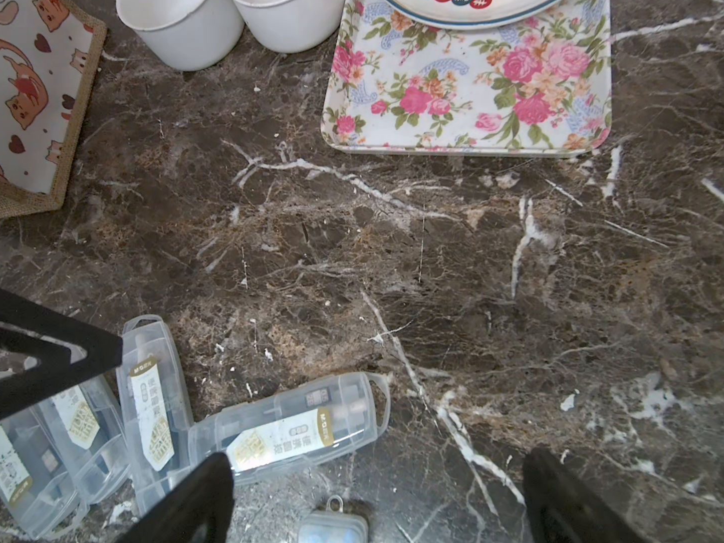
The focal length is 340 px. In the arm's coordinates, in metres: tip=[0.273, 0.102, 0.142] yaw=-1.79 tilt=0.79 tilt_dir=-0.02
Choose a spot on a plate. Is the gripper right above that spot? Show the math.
Plate: pixel (434, 5)
Where the gripper would land: (418, 425)
Offset right in the image ≈ 0.024 m
Offset up in the image ≈ 0.315 m
Image right, in the arm's axes = (cos(yaw), sin(yaw)) = (cos(-1.79), sin(-1.79)) = (-0.217, -0.976)
Image up, in the arm's axes = (-sin(yaw), cos(yaw)) = (0.976, -0.217)
Move = offset right × image right + offset up × image up = 0.024 × (-0.217, -0.976) + 0.315 × (0.976, -0.217) = (0.302, -0.092) m
Goal = tip + move = (0.273, 0.102) + (0.302, -0.092) = (0.575, 0.010) m
Distance to move = √(0.302² + (-0.092)²) = 0.316 m
Lined up (within 0.02 m)? 0.316 ≥ 0.02, so no
